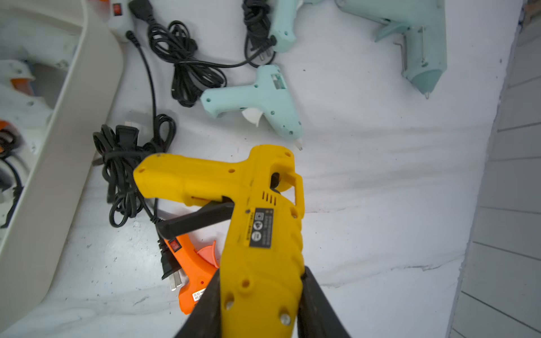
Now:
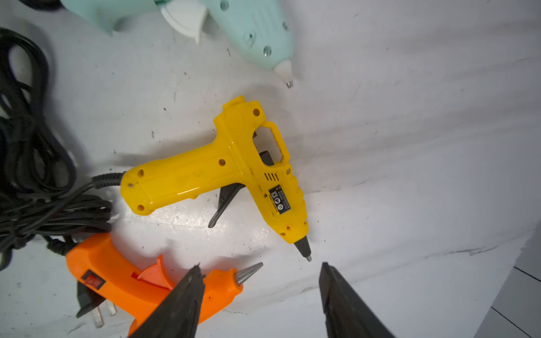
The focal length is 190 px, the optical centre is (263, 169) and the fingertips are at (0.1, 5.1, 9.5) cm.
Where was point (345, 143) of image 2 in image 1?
[331, 183]
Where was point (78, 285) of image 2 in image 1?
[162, 256]
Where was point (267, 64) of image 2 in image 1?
[290, 139]
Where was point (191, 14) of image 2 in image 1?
[255, 114]
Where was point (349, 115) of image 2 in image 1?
[333, 167]
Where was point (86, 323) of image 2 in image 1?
[150, 297]
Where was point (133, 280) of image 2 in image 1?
[194, 253]
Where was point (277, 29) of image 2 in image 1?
[296, 124]
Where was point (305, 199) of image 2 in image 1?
[307, 216]
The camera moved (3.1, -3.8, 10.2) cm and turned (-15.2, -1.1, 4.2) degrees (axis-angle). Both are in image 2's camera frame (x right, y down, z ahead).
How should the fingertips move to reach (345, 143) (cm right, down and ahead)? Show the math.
Match in image 1: (331, 183)
Lens distortion: small, but non-square pixels can throw off triangulation
Depth ≈ 15.9 cm
Right of the camera ≈ 6.9 cm
Down from the camera ≈ -2.0 cm
From the fingertips = (right, down, depth) − fingertips = (6.9, -2.0, 15.9) − (0.1, 5.1, 9.5) = (6.8, -7.1, 6.4) cm
If I closed now, would that point be between the fingertips? no
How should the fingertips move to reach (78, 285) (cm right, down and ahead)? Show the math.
Match in image 1: (162, 256)
Lens distortion: small
With the camera's turn undone = (162, 256) rotated by (15.2, 1.1, -4.2) degrees = (179, 206)
Disparity in x = 179 − 78 = 101 px
Pixels from centre = 179 − 263 = -84 px
Depth = (focal length × move right − pixels from centre × move ahead) / disparity = (190 × 3.1 − (-84) × 10.2) / 101 = (589 − (-856.8)) / 101 = 1445.8 / 101 = 14.3 cm
Right of the camera ≈ -14.0 cm
Down from the camera ≈ 8.2 cm
From the fingertips = (right, down, depth) − fingertips = (-14.0, 8.2, 14.3) − (0.1, 5.1, 9.5) = (-14.1, 3.1, 4.8) cm
If I closed now, would that point be between the fingertips? no
